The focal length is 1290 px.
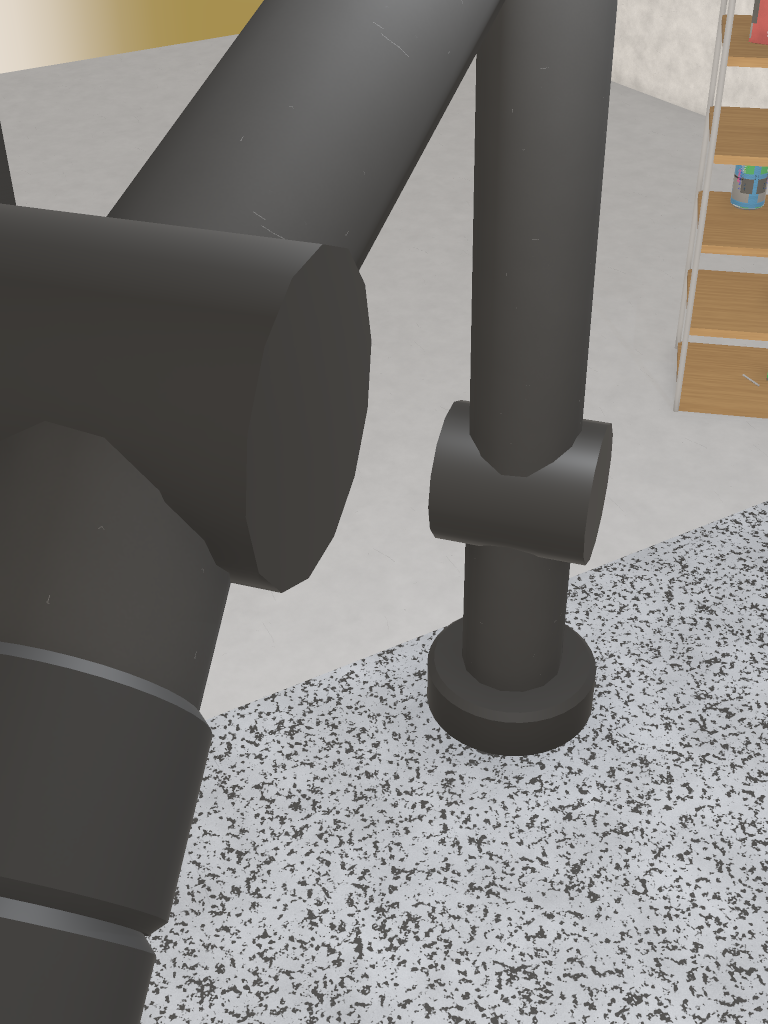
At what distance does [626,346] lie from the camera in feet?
9.380

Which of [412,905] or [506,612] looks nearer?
[412,905]

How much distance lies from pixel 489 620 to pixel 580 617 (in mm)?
149

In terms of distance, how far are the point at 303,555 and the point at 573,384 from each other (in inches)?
14.48

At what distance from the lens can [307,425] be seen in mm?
278

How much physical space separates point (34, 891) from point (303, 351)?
0.117m

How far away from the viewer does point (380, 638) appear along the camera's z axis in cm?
207.9

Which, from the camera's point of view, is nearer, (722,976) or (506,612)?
(722,976)

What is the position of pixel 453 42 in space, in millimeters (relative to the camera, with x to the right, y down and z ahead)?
(19, -129, 356)

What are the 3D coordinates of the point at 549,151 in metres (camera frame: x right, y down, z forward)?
(0.071, -0.154, 0.552)

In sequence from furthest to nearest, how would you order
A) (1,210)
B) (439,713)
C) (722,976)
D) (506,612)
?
1. (439,713)
2. (506,612)
3. (722,976)
4. (1,210)

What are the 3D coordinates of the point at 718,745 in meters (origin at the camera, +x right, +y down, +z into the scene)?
(0.197, 0.137, 0.758)

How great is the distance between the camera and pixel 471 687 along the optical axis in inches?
29.54

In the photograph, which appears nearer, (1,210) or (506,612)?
(1,210)

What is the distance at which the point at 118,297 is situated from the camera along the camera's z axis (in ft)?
0.847

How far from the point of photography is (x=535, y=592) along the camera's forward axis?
2.313 feet

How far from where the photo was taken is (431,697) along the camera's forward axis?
30.33 inches

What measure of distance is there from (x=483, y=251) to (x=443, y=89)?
246mm

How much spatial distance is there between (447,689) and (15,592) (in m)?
0.524

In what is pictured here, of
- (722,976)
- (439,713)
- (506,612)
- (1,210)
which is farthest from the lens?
(439,713)

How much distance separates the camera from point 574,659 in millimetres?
769

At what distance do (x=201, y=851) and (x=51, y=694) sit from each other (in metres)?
0.492

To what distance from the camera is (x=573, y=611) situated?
858 millimetres
